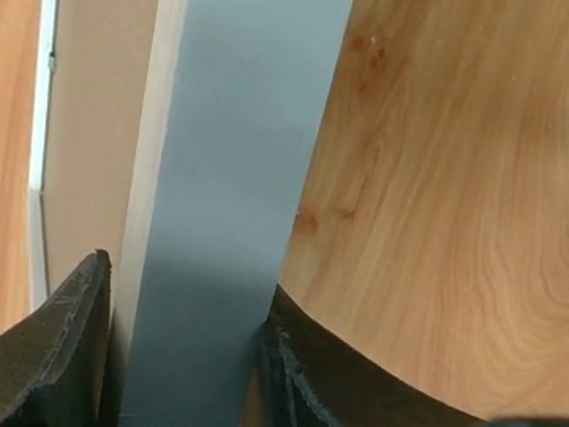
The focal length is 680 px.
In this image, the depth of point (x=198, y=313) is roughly 9.8cm.
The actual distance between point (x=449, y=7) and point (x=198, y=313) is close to 21.6cm.
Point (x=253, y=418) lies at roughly 9.9cm from the camera.
